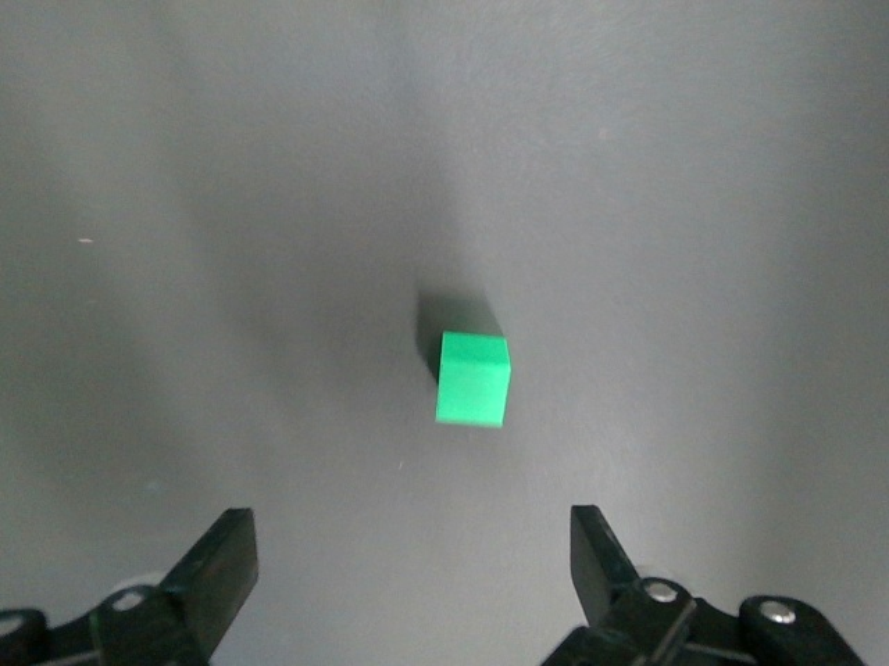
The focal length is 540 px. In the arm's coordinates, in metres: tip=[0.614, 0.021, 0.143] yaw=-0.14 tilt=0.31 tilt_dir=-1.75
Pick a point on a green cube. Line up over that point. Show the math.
Green cube: pixel (474, 371)
Where the gripper would land: (432, 346)
Gap right in the image ≈ 0.022 m
Gap up in the image ≈ 0.001 m
Image right, in the arm's axes = (cos(yaw), sin(yaw)) = (cos(-0.14), sin(-0.14)) = (0.990, -0.140)
Image up, in the arm's axes = (-sin(yaw), cos(yaw)) = (0.140, 0.990)
Move = gap right × image right + gap up × image up = 0.022 × (0.990, -0.140) + 0.001 × (0.140, 0.990) = (0.022, -0.002) m
New position = tip + move = (0.614, 0.021) + (0.022, -0.002) = (0.636, 0.019) m
Length of the move = √(0.022² + (-0.002)²) = 0.022 m
Already lined up (within 0.02 m)? 0.022 ≥ 0.02, so no
